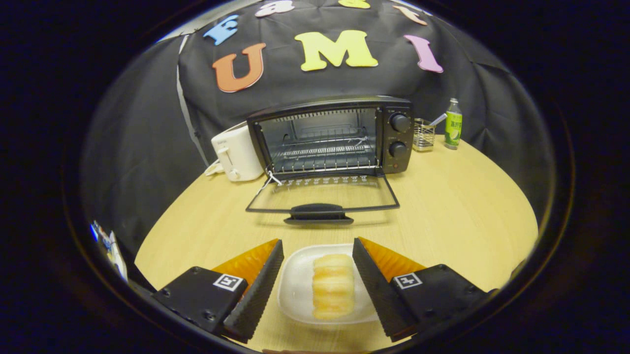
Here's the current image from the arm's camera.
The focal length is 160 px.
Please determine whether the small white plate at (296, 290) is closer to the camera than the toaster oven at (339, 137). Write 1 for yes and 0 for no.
1
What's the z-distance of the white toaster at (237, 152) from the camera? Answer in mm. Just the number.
352
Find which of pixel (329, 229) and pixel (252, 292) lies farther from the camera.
pixel (329, 229)
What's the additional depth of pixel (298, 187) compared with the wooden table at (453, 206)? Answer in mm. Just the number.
129
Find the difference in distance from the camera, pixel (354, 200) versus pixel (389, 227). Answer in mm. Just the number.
67
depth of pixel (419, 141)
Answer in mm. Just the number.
401
